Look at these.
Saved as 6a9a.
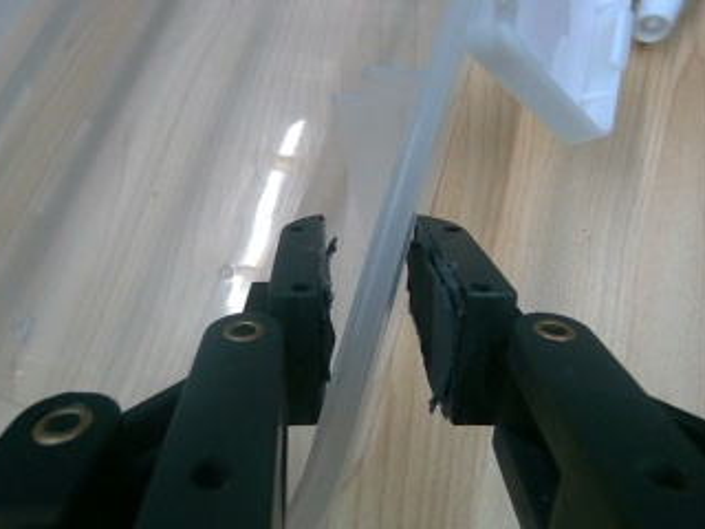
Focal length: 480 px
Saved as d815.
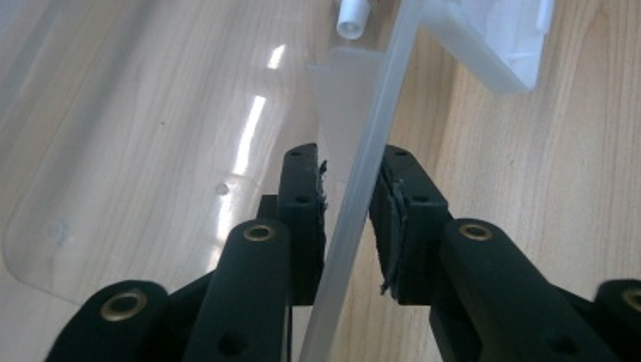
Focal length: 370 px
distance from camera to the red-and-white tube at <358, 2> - 179 mm
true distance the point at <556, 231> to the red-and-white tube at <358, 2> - 137 mm
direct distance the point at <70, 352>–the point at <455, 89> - 179 mm
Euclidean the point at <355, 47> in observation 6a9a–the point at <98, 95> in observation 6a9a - 127 mm
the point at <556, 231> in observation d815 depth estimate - 157 mm
